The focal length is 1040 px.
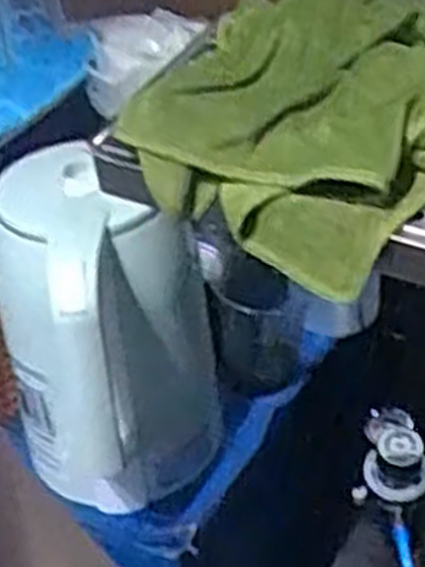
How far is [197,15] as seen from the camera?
97.0 cm

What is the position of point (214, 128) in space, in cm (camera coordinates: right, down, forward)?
(0.1, -7.5, 50.0)

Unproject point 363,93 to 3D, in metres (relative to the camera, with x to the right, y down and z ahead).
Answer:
(0.073, -0.092, 0.493)

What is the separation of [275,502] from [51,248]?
42.7cm

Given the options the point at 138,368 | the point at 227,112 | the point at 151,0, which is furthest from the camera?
the point at 151,0

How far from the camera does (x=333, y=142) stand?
49.0 centimetres

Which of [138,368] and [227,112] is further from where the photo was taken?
[138,368]

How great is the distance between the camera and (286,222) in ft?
1.607

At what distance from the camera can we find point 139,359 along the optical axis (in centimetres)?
80.0

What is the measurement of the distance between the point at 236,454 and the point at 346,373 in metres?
0.134

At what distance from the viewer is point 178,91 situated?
513mm

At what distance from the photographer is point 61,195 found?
0.759 metres

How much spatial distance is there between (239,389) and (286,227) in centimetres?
42.5

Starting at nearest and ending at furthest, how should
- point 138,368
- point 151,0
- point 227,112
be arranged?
point 227,112 < point 138,368 < point 151,0

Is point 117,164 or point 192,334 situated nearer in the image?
point 117,164

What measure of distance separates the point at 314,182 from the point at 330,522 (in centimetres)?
59.4

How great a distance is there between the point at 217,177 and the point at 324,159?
0.171 feet

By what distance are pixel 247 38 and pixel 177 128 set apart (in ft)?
0.258

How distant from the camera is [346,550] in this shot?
39.25 inches

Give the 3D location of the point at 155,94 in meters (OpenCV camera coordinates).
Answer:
(-0.028, -0.092, 0.508)

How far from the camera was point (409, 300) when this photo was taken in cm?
89.2

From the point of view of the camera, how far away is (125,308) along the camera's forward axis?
2.472 ft
